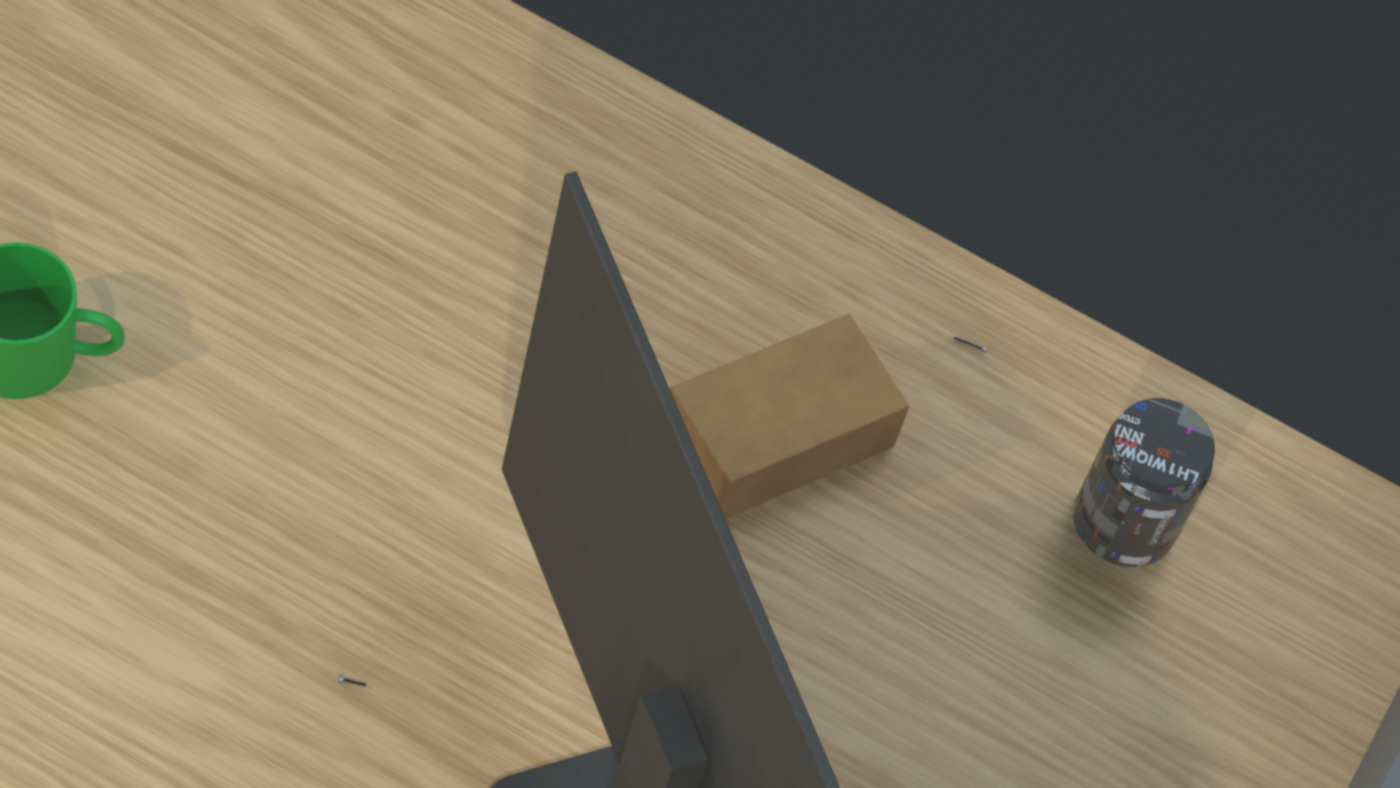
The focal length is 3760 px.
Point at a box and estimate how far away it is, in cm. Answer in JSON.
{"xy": [790, 414], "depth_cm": 276.6}
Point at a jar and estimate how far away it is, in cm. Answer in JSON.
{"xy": [1144, 482], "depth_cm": 271.4}
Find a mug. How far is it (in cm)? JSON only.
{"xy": [42, 322], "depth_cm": 277.7}
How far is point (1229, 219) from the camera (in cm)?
401.4
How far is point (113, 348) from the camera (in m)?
2.740
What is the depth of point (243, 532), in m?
2.718
